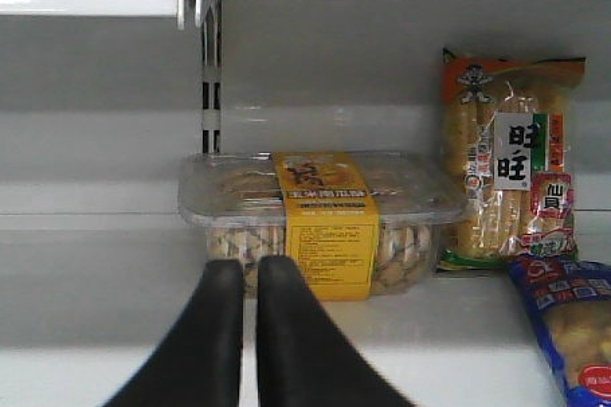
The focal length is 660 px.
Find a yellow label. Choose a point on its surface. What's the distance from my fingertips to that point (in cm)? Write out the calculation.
Where the fingertips would meet: pixel (246, 308), depth ≈ 12.0 cm
Yellow label: pixel (325, 224), depth ≈ 51.9 cm
Forward = object depth − fingertip depth = 51.9 − 12.0 = 39.9 cm
Right of the fingertips ≈ 6.2 cm
Down from the fingertips ≈ 3.5 cm
Total distance = √(forward² + right² + down²) = √(39.9² + 6.2² + 3.5²) = 40.5 cm
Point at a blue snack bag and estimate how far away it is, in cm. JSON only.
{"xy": [602, 337], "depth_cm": 45.6}
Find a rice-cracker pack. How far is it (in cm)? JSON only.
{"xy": [508, 163], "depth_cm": 60.2}
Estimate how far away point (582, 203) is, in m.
0.69
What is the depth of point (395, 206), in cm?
53.5
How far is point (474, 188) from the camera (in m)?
0.60
